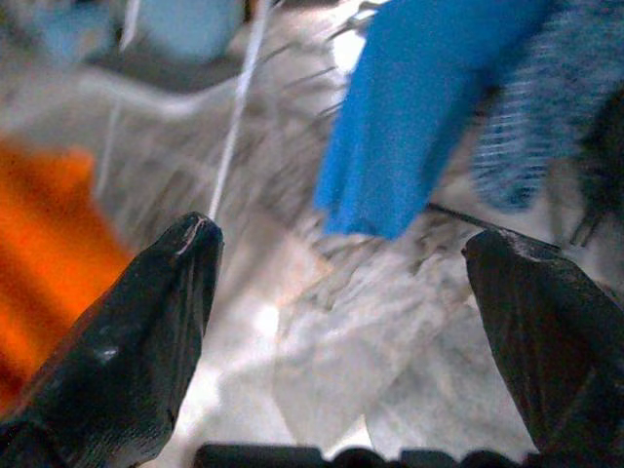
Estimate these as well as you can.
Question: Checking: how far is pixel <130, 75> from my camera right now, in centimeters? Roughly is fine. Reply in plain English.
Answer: Seen from the camera, pixel <130, 75> lies at a depth of 94cm.

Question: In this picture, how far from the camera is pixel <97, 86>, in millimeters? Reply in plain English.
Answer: In this image, the depth of pixel <97, 86> is roughly 889mm.

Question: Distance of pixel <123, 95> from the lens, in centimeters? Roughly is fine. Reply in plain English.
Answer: The z-distance from the camera to pixel <123, 95> is 86cm.

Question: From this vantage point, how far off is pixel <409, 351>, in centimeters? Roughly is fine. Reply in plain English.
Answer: Pixel <409, 351> is at a depth of 90cm.

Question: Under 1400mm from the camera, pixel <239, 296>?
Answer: Yes

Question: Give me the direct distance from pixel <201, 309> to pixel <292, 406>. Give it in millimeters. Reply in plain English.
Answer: The 3D distance between pixel <201, 309> and pixel <292, 406> comes to 799mm.

